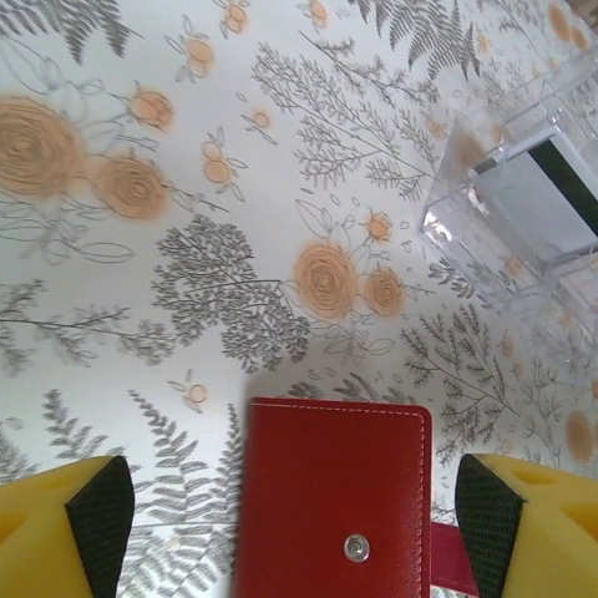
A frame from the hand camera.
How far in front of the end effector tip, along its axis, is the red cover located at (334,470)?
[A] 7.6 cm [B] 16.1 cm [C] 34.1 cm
[A]

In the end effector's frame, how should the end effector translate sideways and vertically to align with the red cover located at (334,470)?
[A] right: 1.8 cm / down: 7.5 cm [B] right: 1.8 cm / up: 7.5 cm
[A]

